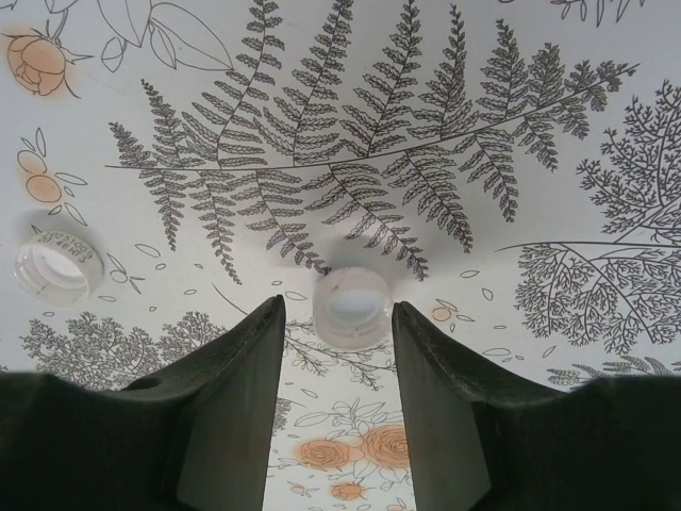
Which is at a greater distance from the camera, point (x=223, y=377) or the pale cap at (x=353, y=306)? the pale cap at (x=353, y=306)
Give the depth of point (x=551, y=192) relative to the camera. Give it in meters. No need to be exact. about 0.14 meters
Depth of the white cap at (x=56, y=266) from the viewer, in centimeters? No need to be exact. about 17 centimeters
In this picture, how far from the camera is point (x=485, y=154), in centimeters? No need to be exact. about 13 centimeters
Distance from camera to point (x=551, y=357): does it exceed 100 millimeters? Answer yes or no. yes
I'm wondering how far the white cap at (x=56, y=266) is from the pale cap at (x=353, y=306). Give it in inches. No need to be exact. about 5 inches
